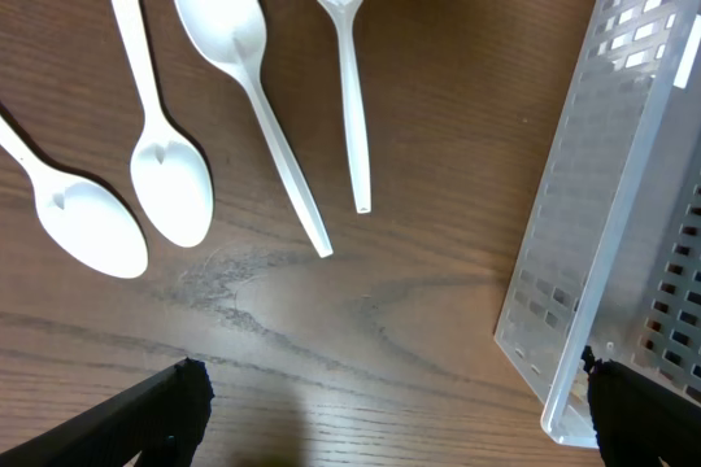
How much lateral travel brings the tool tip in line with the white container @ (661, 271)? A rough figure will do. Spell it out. Right: eighteen centimetres.
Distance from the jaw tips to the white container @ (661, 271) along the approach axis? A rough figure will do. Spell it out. Eighteen centimetres.
